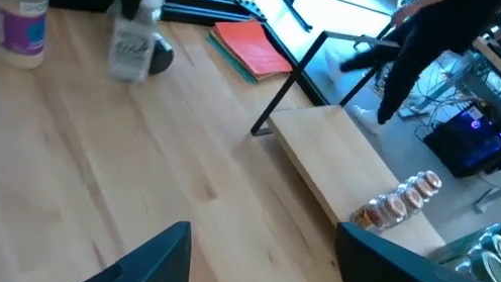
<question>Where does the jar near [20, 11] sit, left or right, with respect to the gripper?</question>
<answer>left</answer>
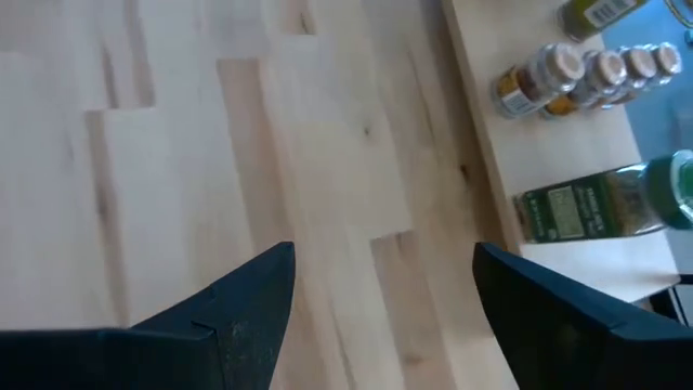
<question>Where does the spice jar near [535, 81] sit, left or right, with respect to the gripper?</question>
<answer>right</answer>
